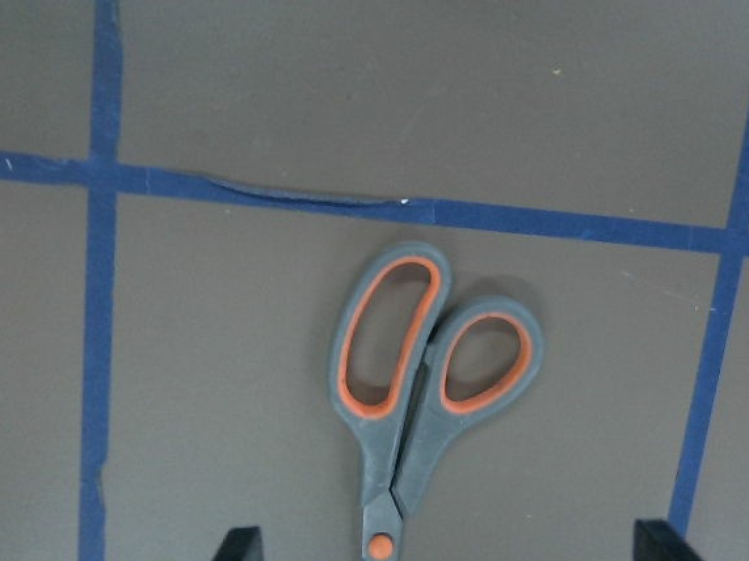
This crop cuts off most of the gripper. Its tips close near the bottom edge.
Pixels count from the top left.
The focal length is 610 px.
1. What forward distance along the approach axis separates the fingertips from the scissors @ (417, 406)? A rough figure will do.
7 centimetres
